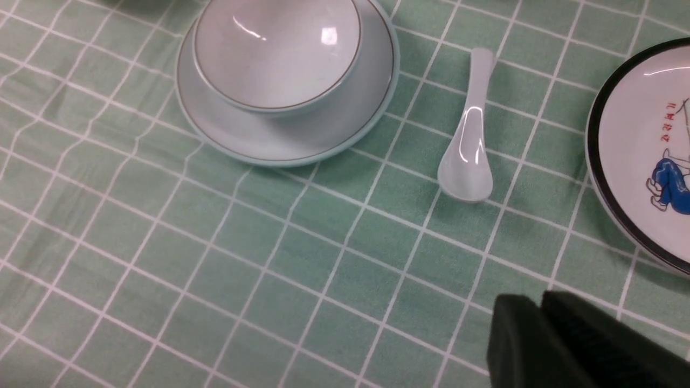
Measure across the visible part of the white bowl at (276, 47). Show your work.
True span ≈ 12.3 cm
Edge pixels: (194, 56), (357, 56)
Span in pixels = 357 − 194 = 163 px
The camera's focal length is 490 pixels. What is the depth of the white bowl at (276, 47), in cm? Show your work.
Depth = focal length × true span / span in pixels = 490 × 12.3 / 163 = 37.0 cm
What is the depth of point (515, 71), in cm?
39.9
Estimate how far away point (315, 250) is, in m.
0.365
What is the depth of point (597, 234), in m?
0.354
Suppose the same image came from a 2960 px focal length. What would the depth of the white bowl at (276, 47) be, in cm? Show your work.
Depth = focal length × true span / span in pixels = 2960 × 12.3 / 163 = 223.4 cm
